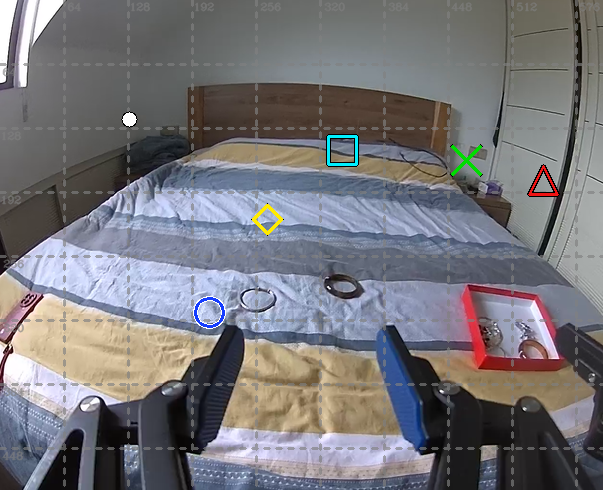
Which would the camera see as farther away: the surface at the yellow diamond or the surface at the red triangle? When the surface at the yellow diamond and the surface at the red triangle are compared by camera distance, the farther is the surface at the red triangle.
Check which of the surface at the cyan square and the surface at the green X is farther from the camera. Between the surface at the cyan square and the surface at the green X, the one lying at greater depth is the surface at the green X.
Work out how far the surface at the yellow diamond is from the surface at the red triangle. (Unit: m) The actual distance between the surface at the yellow diamond and the surface at the red triangle is close to 1.69 m.
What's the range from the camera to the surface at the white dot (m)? Seen from the camera, the surface at the white dot lies at a depth of 1.76 m.
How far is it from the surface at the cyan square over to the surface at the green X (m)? From the surface at the cyan square to the surface at the green X it is 1.09 m.
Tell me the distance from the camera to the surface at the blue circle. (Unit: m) As far as I can tell, the surface at the blue circle is 0.51 m from the camera.
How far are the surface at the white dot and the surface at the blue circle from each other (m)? The surface at the white dot and the surface at the blue circle sit about 1.97 m from each other.
